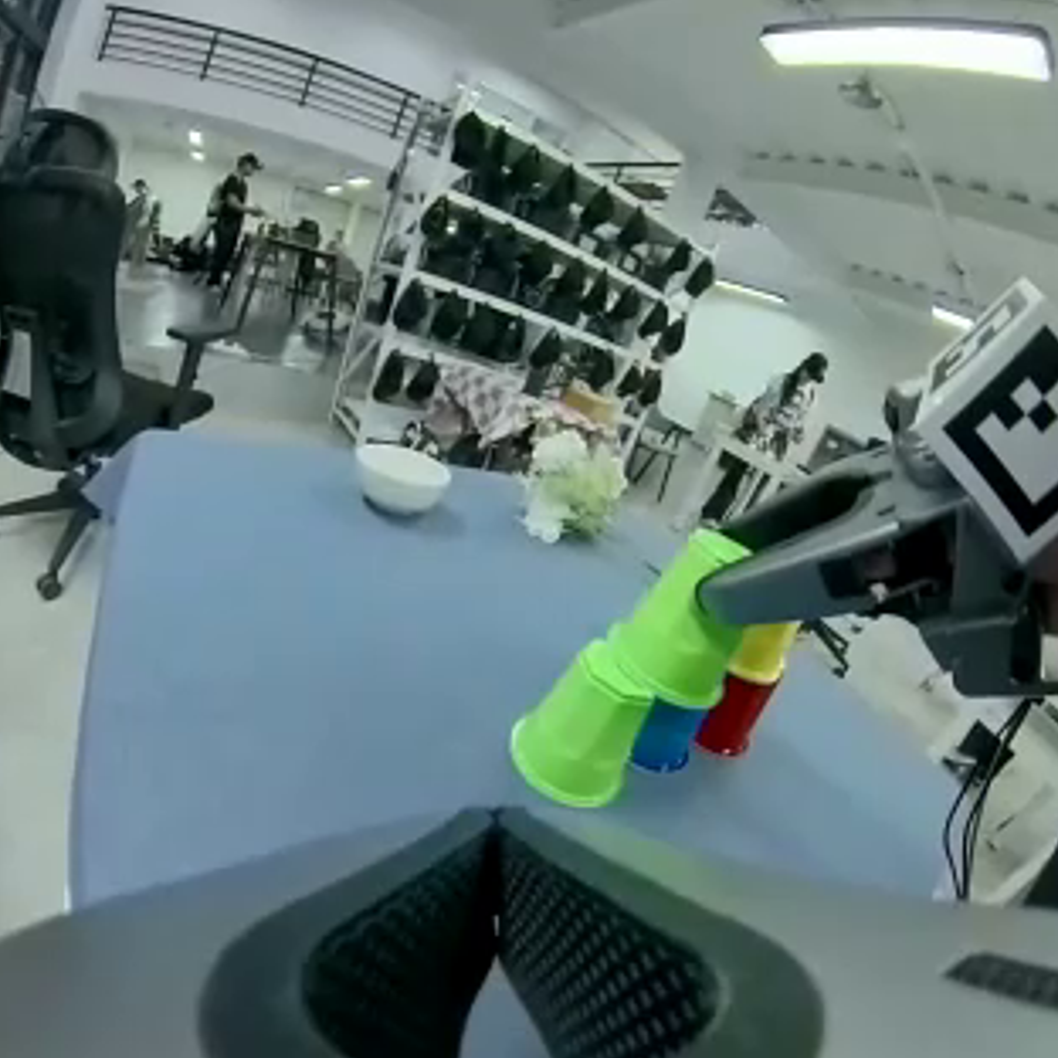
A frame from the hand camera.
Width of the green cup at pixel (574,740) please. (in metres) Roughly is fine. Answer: 0.06 metres wide.
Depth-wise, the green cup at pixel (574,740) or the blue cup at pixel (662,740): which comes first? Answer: It looks like the green cup is nearer.
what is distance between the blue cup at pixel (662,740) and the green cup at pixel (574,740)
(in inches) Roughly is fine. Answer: Somewhere around 3 inches.
